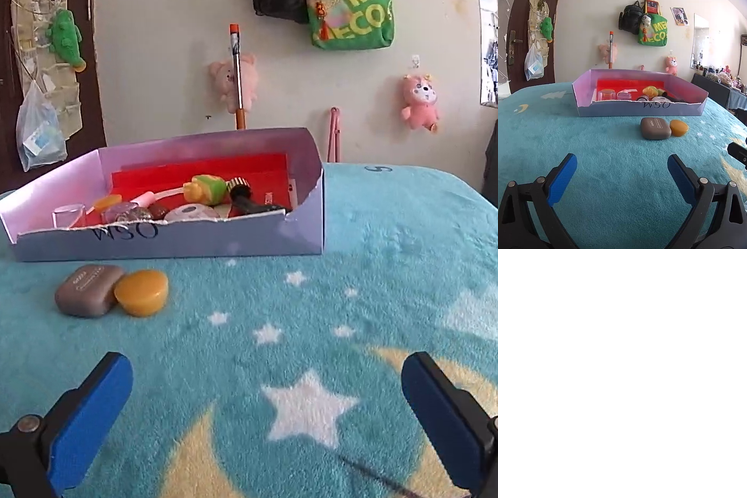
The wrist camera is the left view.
the depth at the case near [89, 290] in centimeters? No need to be exact. Digits only.
20

Give me the depth of point [52, 402]. Report lengths in centimeters. No need to be exact. Digits only.
14

depth of the box near [169, 240]
Report lengths in centimeters. No need to be exact. Digits only.
25

Depth reading at point [141, 148] in centimeters? No need to be exact. Digits only.
43

Could you check if point [228, 423] is closer to the camera than 6cm?
no

What's the camera's distance to point [73, 307] in centimeters? No need to be exact. Digits only.
20

Give the depth of point [313, 130] relative to the camera. Report lengths in centimeters. No need to be exact. Digits only.
127

What's the camera depth reading for point [121, 85] in centimeters? No need to be exact. Digits only.
128

